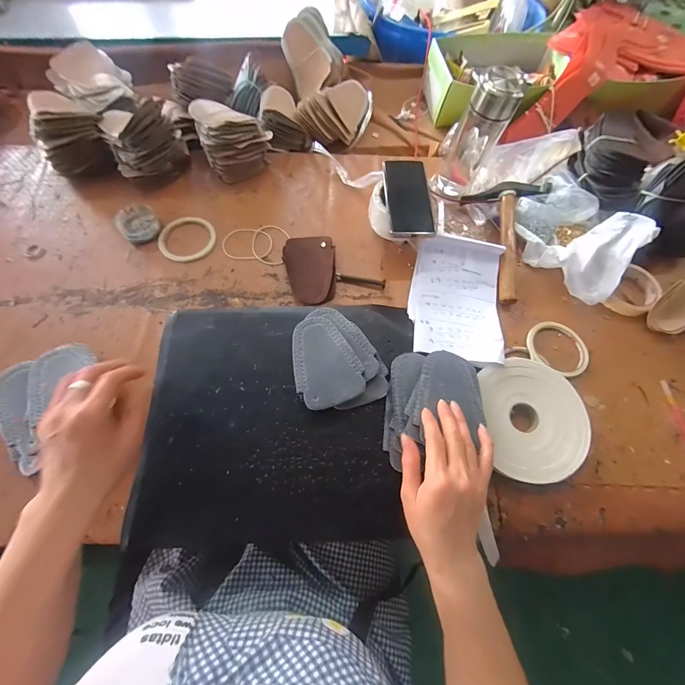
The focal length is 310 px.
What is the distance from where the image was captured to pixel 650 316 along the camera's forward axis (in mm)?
498

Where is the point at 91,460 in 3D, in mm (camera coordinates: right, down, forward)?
(-226, 106, 279)

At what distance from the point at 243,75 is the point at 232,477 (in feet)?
2.571

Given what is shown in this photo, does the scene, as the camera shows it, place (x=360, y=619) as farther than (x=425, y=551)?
Yes

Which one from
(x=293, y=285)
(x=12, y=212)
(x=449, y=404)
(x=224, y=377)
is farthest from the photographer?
(x=12, y=212)

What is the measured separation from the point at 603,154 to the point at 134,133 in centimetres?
79.0

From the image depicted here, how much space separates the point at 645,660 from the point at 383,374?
126.6 centimetres

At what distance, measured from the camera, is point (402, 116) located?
723mm

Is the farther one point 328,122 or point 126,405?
point 328,122

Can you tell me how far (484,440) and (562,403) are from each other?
16.3cm

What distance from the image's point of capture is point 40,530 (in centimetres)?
26.8

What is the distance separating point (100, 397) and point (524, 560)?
0.582 metres

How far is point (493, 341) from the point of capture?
46.4cm

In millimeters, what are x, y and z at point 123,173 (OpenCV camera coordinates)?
(-390, -300, 552)

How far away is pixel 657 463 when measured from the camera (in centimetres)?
42.4

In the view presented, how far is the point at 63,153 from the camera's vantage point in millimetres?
541

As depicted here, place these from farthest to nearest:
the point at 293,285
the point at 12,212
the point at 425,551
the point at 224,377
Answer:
the point at 12,212 > the point at 293,285 > the point at 224,377 > the point at 425,551

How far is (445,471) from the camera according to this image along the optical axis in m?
0.307

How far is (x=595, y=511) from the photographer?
0.393 metres

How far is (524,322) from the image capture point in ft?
1.657

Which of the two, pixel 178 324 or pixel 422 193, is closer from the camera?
pixel 178 324

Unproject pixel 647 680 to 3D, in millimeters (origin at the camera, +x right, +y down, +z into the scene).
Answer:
(862, 958, 879)

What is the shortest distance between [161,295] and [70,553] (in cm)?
34.9
